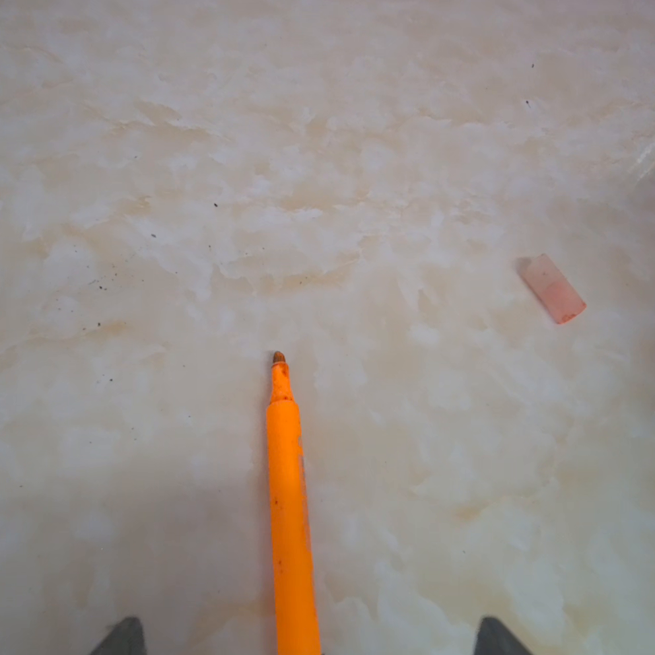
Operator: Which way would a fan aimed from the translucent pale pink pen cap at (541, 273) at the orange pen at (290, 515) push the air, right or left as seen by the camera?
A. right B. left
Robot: B
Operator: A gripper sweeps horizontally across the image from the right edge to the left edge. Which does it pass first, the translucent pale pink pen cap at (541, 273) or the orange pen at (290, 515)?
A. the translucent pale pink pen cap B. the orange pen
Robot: A
